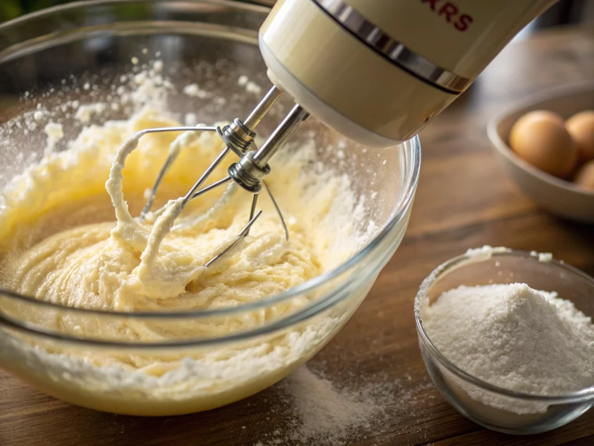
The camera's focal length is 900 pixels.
depth to the metal beater at (243, 167) - 50 centimeters
width of the brown egg at (544, 142) in scene - 4 centimeters
